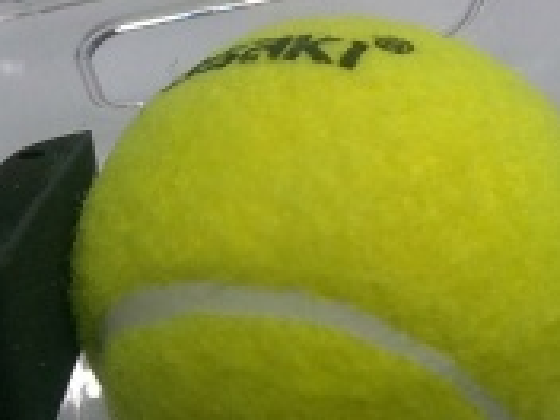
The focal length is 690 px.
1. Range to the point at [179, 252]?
Approximately 7.6 cm
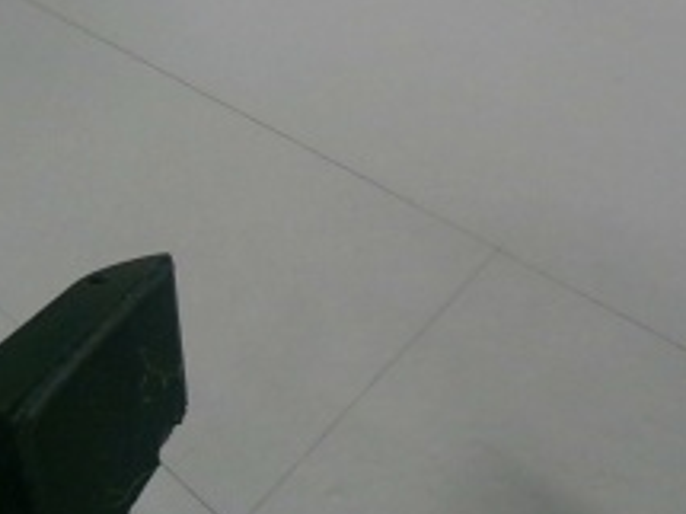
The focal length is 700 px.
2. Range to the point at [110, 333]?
Approximately 7.9 cm
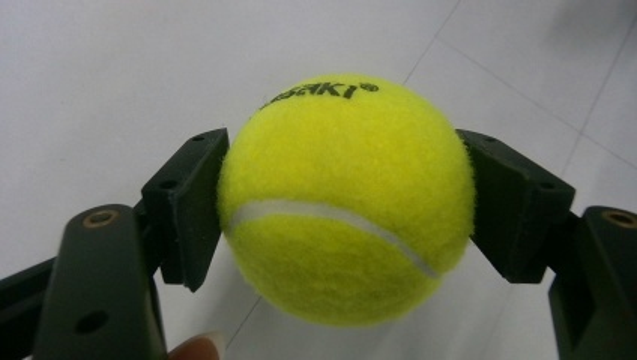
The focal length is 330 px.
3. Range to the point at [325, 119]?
Approximately 7.7 cm
